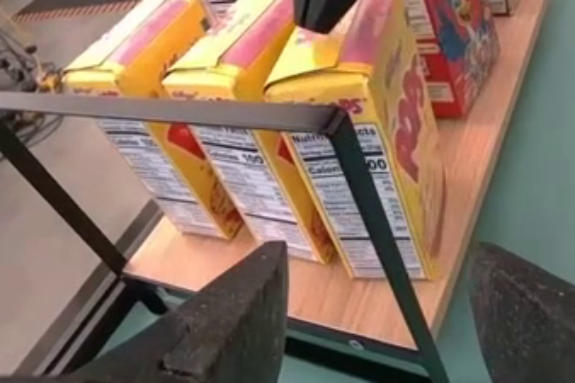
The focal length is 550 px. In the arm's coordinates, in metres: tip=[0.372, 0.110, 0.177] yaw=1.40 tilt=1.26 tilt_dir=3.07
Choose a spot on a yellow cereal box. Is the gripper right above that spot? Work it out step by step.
Yellow cereal box: pixel (118, 68)
Where the gripper would land: below the picture
Offset right in the picture ≈ -0.114 m
Offset up in the picture ≈ 0.152 m
Picture right, in the arm's axes = (cos(yaw), sin(yaw)) = (cos(1.40), sin(1.40)) = (0.170, 0.985)
Picture up, in the arm's axes = (-sin(yaw), cos(yaw)) = (-0.985, 0.170)
Move = offset right × picture right + offset up × picture up = -0.114 × (0.170, 0.985) + 0.152 × (-0.985, 0.170) = (-0.169, -0.086) m
Target = tip + move = (0.372, 0.110) + (-0.169, -0.086) = (0.203, 0.024) m
Length of the move = √((-0.169)² + (-0.086)²) = 0.190 m
Lined up (within 0.02 m)? 0.190 ≥ 0.02, so no
